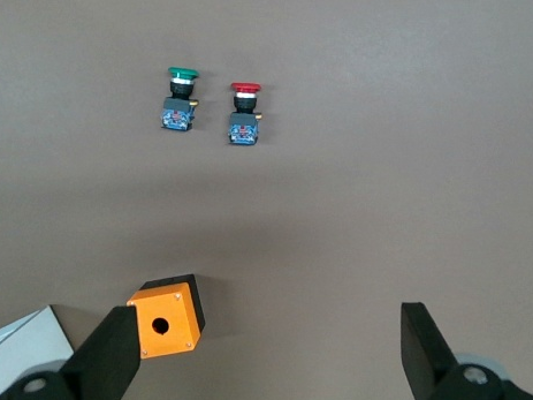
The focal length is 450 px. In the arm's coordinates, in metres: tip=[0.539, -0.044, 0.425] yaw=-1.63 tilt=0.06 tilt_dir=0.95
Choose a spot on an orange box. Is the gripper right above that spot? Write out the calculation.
Orange box: at (170, 317)
Going straight down, the gripper lands at: (306, 167)
Error right in the picture: about -0.170 m
Error up in the picture: about -0.180 m
Picture right, in the arm's axes = (cos(yaw), sin(yaw)) = (cos(-1.63), sin(-1.63)) = (-0.059, -0.998)
Picture up, in the arm's axes = (-sin(yaw), cos(yaw)) = (0.998, -0.059)
Move = error right * picture right + error up * picture up = -0.170 * (-0.059, -0.998) + (-0.180) * (0.998, -0.059) = (-0.170, 0.180) m
New position = tip + move = (0.539, -0.044) + (-0.170, 0.180) = (0.369, 0.136) m
Length of the move = sqrt((-0.170)^2 + 0.180^2) = 0.248 m
Lined up (within 0.02 m)? 0.248 >= 0.02, so no
